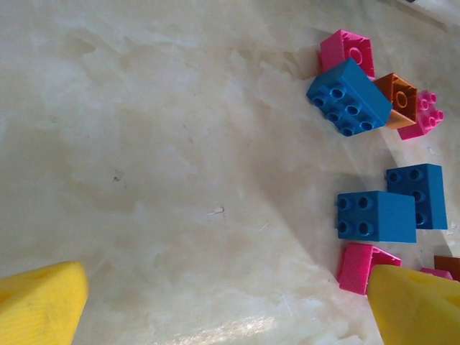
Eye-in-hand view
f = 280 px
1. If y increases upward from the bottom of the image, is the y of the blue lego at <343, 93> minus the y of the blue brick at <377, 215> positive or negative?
positive
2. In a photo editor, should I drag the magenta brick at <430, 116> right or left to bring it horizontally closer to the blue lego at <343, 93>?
left
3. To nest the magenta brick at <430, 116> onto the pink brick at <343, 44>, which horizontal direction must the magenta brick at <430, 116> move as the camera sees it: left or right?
left
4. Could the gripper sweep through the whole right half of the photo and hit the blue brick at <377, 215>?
yes
